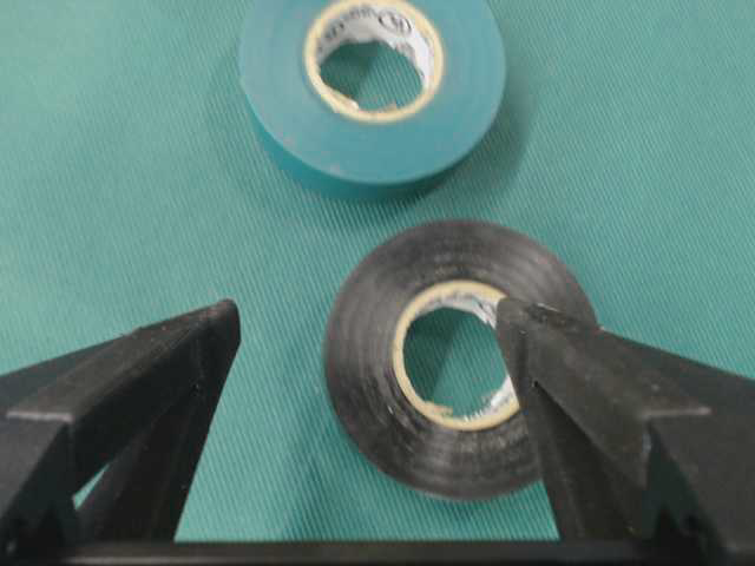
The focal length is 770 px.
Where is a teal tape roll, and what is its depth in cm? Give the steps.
Location: (349, 152)
Edges: (249, 99), (501, 99)
Size in the image = 501 - 249 = 252 px
Physical size: about 6.6 cm
Depth = focal length * physical size / size in the image = 770 * 6.6 / 252 = 20.2 cm
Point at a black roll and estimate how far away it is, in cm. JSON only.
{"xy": [450, 462], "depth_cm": 18.1}
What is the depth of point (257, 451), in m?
0.195
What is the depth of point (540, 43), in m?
0.230
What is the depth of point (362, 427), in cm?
18.1
